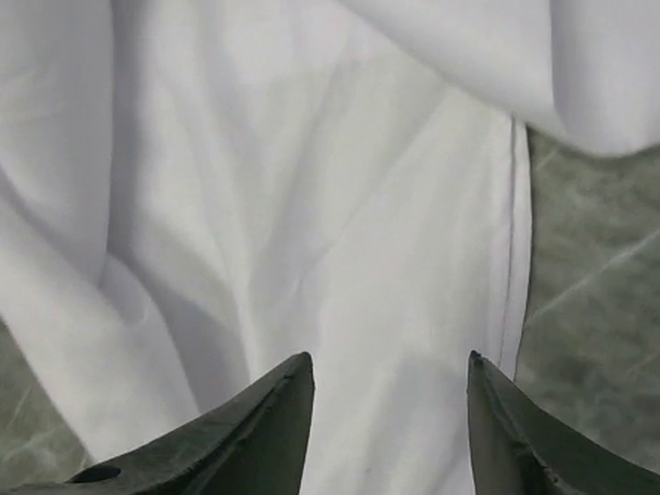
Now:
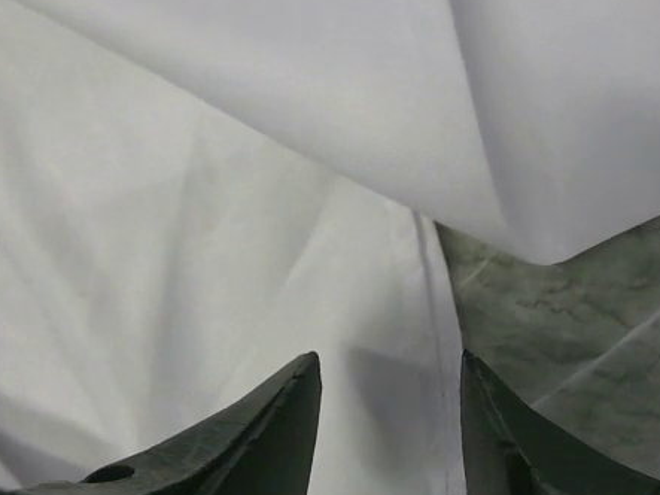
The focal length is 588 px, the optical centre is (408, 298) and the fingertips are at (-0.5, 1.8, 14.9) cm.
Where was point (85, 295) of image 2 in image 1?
[238, 153]
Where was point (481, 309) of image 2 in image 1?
[546, 194]
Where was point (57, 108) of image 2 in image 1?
[248, 2]
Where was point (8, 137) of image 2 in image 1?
[205, 23]
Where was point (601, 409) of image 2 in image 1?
[638, 289]
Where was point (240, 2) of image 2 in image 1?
out of view
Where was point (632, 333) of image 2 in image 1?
out of view
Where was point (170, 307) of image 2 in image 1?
[298, 175]
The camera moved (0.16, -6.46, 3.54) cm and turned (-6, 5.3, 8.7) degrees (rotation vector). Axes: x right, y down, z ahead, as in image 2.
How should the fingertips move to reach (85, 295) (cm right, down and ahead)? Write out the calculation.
In image 1: (238, 153)
Lens distortion: small
With the camera's turn undone = (238, 153) rotated by (6, -5.3, -8.7) degrees = (145, 114)
Shift in y = 114 - 295 = -181 px
Pixels from centre = 114 - 298 = -184 px
Depth = (focal length * move down - pixels from centre * move ahead) / shift = (588 * (-6.46) - (-184) * 3.54) / (-181) = (-3798.48 - (-651.36)) / (-181) = -3147.12 / (-181) = 17.4 cm
Right of the camera = (x - centre x) * depth / focal length = (85 - 408) * 17.4 / 588 = -9.6 cm
Down from the camera = (y - centre y) * depth / focal length = (295 - 298) * 17.4 / 588 = -0.1 cm
Offset = (right, down, depth) - fingertips = (-9.6, -0.1, 17.4) - (-0.5, 1.8, 14.9) = (-9.1, -1.9, 2.5) cm
If I closed now, would that point be between the fingertips? no
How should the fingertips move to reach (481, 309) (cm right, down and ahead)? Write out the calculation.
In image 1: (546, 194)
Lens distortion: small
With the camera's turn undone = (546, 194) rotated by (6, -5.3, -8.7) degrees = (471, 116)
Shift in y = 116 - 309 = -193 px
Pixels from centre = 116 - 298 = -182 px
Depth = (focal length * move down - pixels from centre * move ahead) / shift = (588 * (-6.46) - (-182) * 3.54) / (-193) = (-3798.48 - (-644.28)) / (-193) = -3154.2 / (-193) = 16.3 cm
Right of the camera = (x - centre x) * depth / focal length = (481 - 408) * 16.3 / 588 = 2.0 cm
Down from the camera = (y - centre y) * depth / focal length = (309 - 298) * 16.3 / 588 = 0.3 cm
Offset = (right, down, depth) - fingertips = (2.0, 0.3, 16.3) - (-0.5, 1.8, 14.9) = (2.5, -1.5, 1.4) cm
If I closed now, would that point be between the fingertips? no
